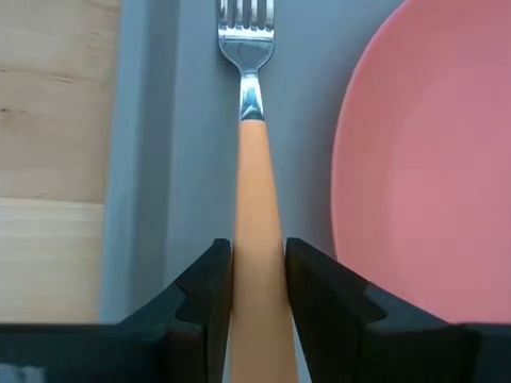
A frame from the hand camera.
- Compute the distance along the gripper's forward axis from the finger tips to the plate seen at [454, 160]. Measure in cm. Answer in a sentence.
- The approach-axis offset between the TCP and the plate seen at [454, 160] is 7.8 centimeters.
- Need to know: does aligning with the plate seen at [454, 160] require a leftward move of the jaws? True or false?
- False
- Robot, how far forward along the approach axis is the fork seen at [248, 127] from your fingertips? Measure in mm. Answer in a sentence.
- The gripper's remaining advance to be level with the fork seen at [248, 127] is 25 millimeters.
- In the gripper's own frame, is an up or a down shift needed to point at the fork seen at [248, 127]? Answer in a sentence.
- In the end effector's frame, pointing straight at the fork seen at [248, 127] requires the gripper to move up.
